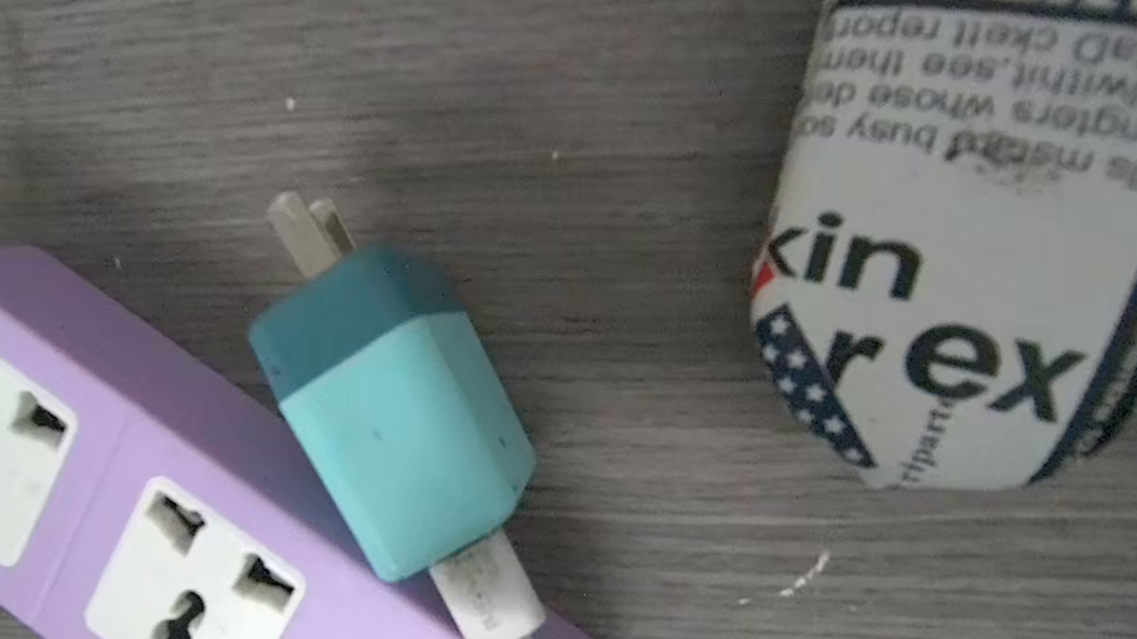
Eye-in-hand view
To tow the teal plug toward the nearer side edge of the picture, do you pull it right?
no
To push the teal plug off the farther of the photo's left and right edges, which side of it do I poke, right or left?
left
